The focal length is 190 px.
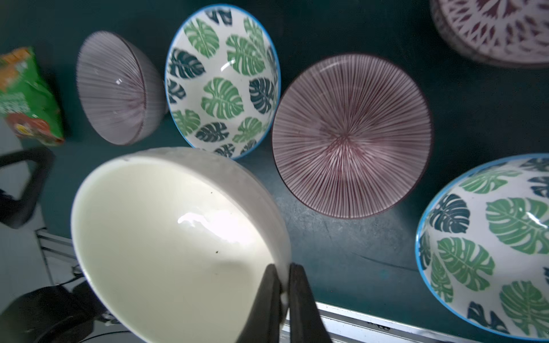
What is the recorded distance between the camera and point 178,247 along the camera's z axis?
0.135 metres

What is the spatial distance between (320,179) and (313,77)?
0.086m

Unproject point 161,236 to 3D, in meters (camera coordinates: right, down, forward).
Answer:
(-0.078, 0.043, 0.130)

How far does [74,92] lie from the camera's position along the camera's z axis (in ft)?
1.081

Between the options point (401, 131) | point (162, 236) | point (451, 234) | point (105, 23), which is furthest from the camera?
point (105, 23)

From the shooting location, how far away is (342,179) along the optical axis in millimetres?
188

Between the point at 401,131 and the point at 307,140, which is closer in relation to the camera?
the point at 401,131

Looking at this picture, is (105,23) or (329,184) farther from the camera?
(105,23)

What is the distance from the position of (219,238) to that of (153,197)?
0.052 metres

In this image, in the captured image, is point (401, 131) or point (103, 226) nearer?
point (103, 226)

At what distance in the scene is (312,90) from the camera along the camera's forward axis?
16.4cm

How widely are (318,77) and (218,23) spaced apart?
0.106 m

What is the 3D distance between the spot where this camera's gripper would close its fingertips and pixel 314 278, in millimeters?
172

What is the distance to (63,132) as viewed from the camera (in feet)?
1.175

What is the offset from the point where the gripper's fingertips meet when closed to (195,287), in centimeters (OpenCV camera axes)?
(-5.6, 2.5, 3.5)

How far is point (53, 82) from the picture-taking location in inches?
13.51

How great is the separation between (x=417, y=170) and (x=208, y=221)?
15.5 centimetres

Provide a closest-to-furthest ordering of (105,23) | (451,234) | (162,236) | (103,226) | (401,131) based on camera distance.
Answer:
(103,226) < (162,236) < (401,131) < (451,234) < (105,23)

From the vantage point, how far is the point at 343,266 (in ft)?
0.744

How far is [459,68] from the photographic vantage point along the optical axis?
0.531 feet

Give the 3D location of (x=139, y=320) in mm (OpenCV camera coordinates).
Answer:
(-80, 82, 111)

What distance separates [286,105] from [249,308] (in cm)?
13.9

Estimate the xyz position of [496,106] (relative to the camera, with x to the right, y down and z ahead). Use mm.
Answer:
(182, -48, 159)

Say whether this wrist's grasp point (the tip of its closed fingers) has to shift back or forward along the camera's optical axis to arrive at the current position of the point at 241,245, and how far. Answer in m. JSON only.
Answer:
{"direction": "forward", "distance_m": 0.044}

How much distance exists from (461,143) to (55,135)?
0.572 m

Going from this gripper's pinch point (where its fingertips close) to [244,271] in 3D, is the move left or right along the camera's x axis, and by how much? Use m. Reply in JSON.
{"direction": "left", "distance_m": 0.024}

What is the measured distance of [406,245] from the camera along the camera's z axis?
0.659ft
